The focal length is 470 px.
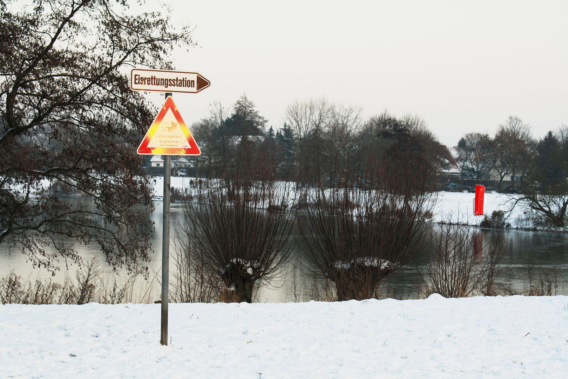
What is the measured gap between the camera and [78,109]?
1189 centimetres

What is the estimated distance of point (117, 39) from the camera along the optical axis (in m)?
11.9

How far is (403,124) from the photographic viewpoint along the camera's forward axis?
45.0 m

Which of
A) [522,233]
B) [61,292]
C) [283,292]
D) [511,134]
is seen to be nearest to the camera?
[61,292]

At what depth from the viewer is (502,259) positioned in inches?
920

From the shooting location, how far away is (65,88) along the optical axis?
1162cm

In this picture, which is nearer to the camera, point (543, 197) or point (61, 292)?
point (61, 292)

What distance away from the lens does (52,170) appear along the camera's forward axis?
11.9 m

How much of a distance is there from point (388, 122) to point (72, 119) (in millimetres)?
36845

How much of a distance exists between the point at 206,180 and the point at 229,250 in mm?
2193

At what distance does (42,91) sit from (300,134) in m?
48.3

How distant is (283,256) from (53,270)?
395 inches

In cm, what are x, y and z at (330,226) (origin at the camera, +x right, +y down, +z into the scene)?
(136, 109, 1365)

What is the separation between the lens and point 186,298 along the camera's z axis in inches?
486

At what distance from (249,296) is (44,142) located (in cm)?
683

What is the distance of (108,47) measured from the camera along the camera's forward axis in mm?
11930

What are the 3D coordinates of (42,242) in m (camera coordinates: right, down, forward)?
(-6.48, 1.42, 12.54)

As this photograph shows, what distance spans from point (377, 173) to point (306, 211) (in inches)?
126

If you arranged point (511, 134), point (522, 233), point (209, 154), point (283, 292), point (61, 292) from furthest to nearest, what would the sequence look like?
point (511, 134) > point (209, 154) > point (522, 233) > point (283, 292) > point (61, 292)

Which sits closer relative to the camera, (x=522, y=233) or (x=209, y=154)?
(x=522, y=233)

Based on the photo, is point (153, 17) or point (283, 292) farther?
point (283, 292)

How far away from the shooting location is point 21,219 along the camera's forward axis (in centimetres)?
1255

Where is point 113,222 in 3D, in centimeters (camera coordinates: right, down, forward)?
(-485, 94, 1323)
